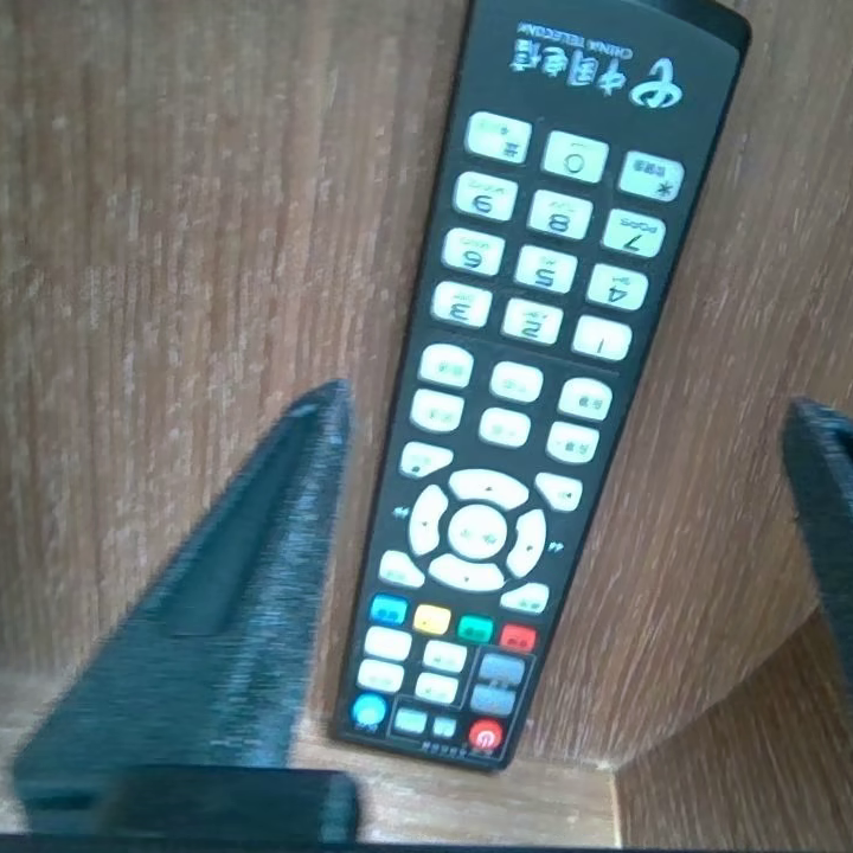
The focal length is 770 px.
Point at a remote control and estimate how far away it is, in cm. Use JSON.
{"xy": [594, 84], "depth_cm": 13.4}
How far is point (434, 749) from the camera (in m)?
0.206
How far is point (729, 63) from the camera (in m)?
0.133
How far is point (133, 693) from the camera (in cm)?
6.8
